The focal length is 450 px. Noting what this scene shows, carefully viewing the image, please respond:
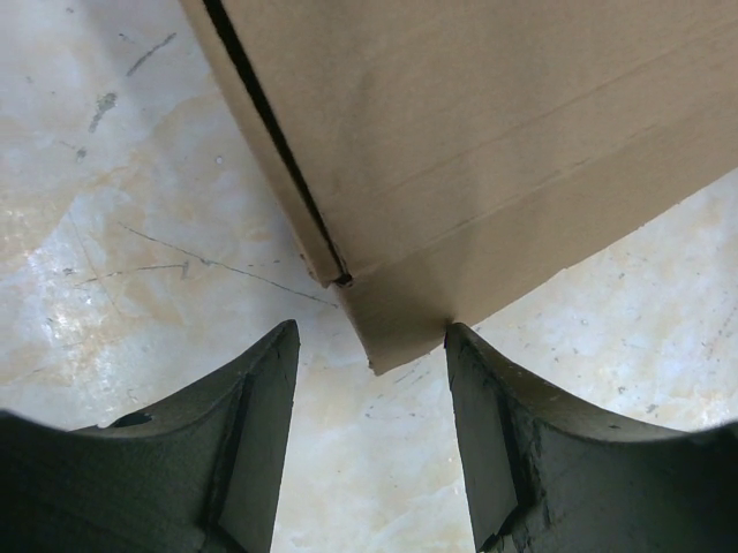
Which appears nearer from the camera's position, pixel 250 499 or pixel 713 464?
pixel 713 464

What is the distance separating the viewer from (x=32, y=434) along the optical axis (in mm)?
39

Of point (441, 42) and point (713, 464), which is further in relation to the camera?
point (441, 42)

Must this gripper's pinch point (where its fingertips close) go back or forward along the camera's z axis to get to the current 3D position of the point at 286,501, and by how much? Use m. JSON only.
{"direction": "forward", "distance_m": 0.046}

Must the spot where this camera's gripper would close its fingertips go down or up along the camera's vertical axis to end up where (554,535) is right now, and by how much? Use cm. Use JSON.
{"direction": "down", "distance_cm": 2.0}

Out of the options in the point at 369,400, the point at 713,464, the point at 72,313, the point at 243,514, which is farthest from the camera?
the point at 369,400

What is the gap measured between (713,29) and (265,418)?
6.06 inches

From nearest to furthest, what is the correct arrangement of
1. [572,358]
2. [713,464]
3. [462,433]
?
[713,464] → [462,433] → [572,358]

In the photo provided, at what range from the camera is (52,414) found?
0.16m

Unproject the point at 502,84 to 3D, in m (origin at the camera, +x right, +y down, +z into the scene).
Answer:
(0.031, -0.047, 0.108)

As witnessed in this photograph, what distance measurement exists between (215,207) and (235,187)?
0.033ft

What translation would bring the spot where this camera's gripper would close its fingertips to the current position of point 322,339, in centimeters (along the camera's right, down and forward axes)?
(-2.2, 0.6, 3.1)

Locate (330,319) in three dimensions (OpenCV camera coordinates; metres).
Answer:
(-0.018, 0.017, 0.179)

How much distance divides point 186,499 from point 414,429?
15.3 centimetres

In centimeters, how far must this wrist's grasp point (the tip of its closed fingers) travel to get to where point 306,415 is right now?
6.1

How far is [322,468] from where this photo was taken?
0.20 metres

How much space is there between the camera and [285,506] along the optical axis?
196 mm

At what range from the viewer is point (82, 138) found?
0.14 m

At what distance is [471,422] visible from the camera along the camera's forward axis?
0.376 ft

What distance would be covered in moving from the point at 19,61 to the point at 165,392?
115 mm

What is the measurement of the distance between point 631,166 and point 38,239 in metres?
0.19

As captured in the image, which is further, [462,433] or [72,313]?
[72,313]

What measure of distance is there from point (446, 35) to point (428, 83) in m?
0.01

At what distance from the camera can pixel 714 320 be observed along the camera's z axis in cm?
24.2

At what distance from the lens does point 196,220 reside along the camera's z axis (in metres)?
0.15

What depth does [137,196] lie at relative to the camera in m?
0.15

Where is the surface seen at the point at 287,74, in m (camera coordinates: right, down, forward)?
(-0.019, -0.045, 0.099)
